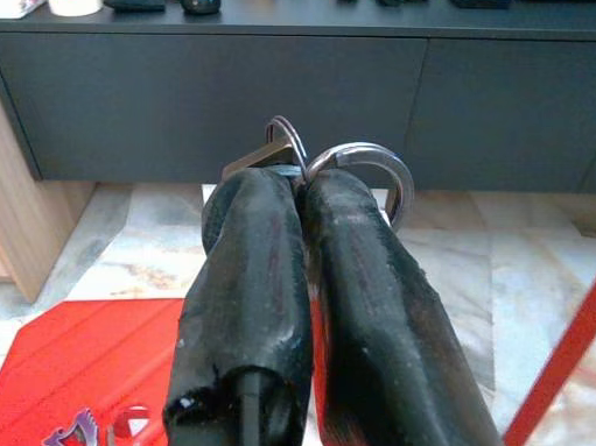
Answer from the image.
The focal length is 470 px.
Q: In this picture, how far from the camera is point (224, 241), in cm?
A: 6.7
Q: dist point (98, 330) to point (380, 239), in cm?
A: 44.2
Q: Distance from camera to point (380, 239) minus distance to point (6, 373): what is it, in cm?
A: -34.2
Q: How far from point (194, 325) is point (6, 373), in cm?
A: 44.5
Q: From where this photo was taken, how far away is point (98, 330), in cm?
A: 44.6
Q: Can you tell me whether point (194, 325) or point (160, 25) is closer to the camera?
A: point (194, 325)
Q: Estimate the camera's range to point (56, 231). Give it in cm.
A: 109.1
